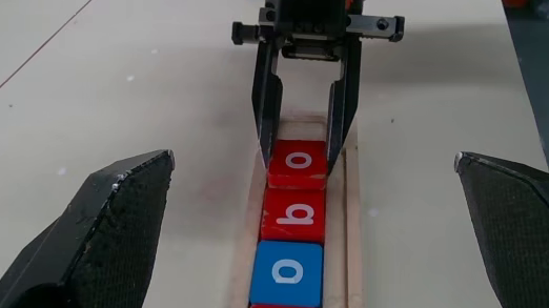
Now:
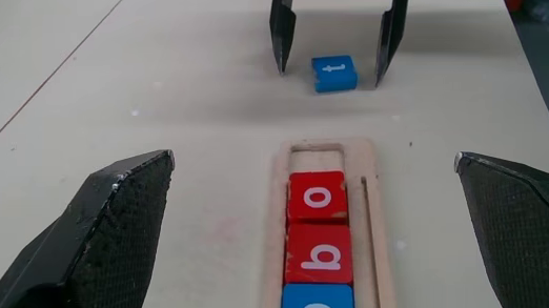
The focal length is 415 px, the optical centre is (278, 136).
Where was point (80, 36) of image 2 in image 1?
[80, 2]
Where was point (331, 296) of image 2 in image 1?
[302, 254]
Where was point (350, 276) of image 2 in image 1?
[322, 236]
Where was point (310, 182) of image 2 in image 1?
[293, 147]
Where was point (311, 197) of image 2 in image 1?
[293, 160]
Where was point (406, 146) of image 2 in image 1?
[387, 122]
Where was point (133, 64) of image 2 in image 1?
[130, 32]
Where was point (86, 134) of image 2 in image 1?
[81, 95]
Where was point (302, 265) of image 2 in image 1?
[277, 221]
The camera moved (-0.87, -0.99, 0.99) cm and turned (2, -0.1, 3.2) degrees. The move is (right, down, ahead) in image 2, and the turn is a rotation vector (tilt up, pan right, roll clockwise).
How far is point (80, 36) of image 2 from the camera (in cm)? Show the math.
Same point in image 1: (80, 2)
Lens distortion: small
With the camera's turn undone = (80, 2) rotated by (-2, 0.1, -3.2) degrees = (76, 29)
Parallax in y = 29 - 36 = -7 px, too small to triangulate
Depth: about 37.4 cm
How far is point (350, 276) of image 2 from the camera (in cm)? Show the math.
Same point in image 1: (322, 236)
Lens distortion: small
With the camera's turn undone = (322, 236) rotated by (-2, 0.1, -3.2) degrees = (329, 249)
Parallax in y = 249 - 276 = -27 px
Pixels from centre = 249 - 136 = 113 px
Depth = (focal length * move down - pixels from centre * move ahead) / parallax = (415 * (-0.99) - 113 * 0.99) / (-27) = (-410.85 - 111.87) / (-27) = -522.72 / (-27) = 19.4 cm
